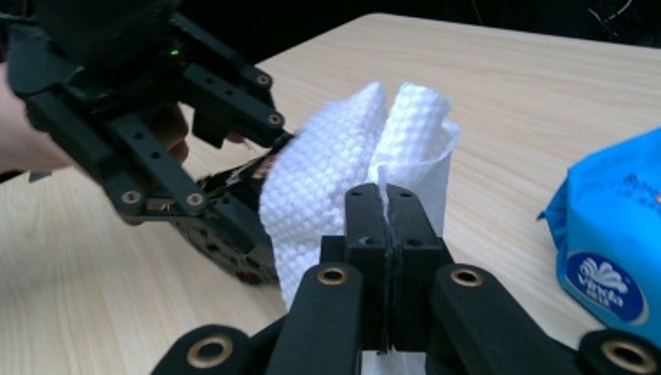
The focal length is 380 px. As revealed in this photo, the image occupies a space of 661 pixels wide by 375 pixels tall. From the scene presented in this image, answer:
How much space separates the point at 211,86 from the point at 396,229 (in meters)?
0.126

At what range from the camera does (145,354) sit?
21.5cm

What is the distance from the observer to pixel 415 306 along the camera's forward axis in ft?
0.247

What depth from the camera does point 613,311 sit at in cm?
15.5

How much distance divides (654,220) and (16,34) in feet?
0.820

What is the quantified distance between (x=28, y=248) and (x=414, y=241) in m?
0.362

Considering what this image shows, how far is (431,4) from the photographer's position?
1.330 m

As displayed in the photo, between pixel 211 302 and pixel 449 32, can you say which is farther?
pixel 449 32

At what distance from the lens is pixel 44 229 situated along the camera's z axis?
0.336 metres

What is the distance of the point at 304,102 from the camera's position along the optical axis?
1.378 ft

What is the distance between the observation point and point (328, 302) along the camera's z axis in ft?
0.201

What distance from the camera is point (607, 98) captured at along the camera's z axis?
0.304m

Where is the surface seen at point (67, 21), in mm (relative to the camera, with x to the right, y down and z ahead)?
(-84, -53, 123)

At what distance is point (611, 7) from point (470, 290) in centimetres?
185.9

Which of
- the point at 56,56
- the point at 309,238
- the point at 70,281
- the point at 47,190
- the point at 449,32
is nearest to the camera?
the point at 309,238

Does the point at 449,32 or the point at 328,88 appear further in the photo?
the point at 449,32

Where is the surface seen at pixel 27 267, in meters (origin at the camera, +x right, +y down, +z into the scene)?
(-0.236, 0.063, 0.299)

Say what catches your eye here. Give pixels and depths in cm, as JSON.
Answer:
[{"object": "white embossed wet wipe", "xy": [354, 175], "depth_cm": 11.7}]
